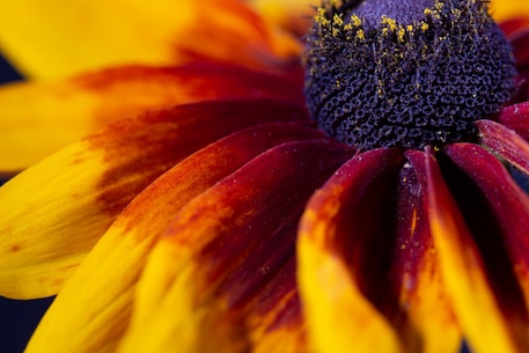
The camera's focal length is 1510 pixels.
the textured disc florets at (405, 59) camera range = 0.118 meters
the yellow and red petal at (112, 17) camera range = 0.147 meters
point (265, 109) camera range = 0.128 meters
